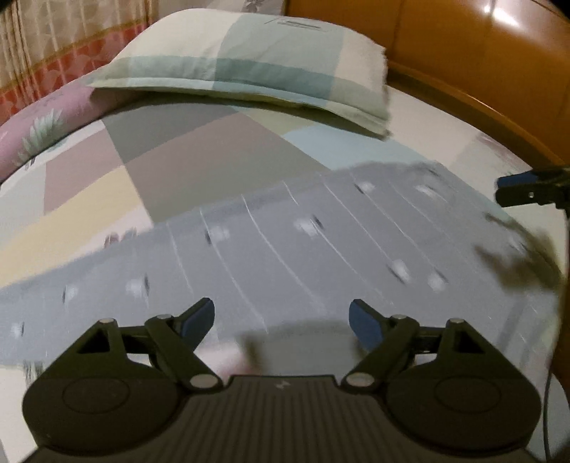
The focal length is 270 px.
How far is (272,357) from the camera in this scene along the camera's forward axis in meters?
0.20

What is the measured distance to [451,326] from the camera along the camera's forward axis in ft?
0.27

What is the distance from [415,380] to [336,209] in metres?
0.27

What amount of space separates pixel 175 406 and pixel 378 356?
6.1cm

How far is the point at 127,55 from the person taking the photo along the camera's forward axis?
43.4 centimetres

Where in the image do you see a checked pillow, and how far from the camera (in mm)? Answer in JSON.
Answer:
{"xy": [249, 64], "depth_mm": 422}

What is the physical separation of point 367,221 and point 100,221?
0.34 meters

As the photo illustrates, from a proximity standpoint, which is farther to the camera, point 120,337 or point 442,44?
point 442,44

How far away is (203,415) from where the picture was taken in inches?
1.86

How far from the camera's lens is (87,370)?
5.3cm

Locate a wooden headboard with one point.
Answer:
(481,53)

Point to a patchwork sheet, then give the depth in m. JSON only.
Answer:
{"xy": [107, 178], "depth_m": 0.350}

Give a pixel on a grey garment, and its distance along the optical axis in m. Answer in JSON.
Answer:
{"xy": [285, 242], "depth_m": 0.278}

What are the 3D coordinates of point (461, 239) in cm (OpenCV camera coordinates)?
(23.1, 0.2, 28.3)

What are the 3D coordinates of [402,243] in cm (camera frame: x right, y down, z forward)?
(13.7, 0.5, 27.9)

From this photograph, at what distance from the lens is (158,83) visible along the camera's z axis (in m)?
0.47

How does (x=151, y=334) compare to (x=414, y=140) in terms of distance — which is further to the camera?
(x=414, y=140)

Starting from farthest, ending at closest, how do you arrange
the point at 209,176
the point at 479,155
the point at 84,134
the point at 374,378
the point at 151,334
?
the point at 84,134 > the point at 479,155 > the point at 209,176 > the point at 151,334 > the point at 374,378

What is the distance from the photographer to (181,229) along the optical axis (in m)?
0.29

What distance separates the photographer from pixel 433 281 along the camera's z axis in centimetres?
24.8

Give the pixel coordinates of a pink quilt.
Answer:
(43, 118)

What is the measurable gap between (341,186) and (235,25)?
428 mm
